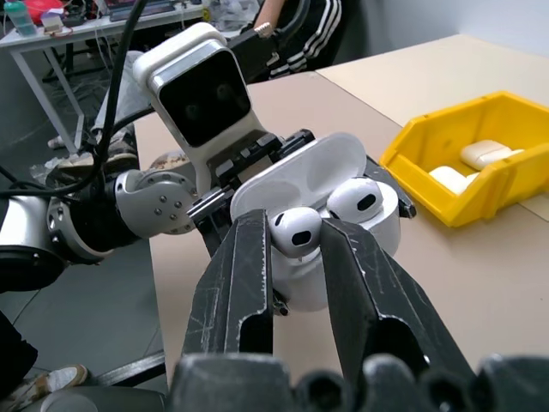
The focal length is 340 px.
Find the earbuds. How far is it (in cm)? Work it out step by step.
Pixel: (298, 230)
Edges: (295, 208), (295, 257)
Size in the image = 257 − 208 = 49 px
True size ≈ 1.6 cm
Depth = focal length × true size ÷ size in the image = 340 × 1.6 ÷ 49 = 11.1 cm
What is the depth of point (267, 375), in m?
0.045
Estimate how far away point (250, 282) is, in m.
0.064
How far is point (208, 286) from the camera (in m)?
0.066
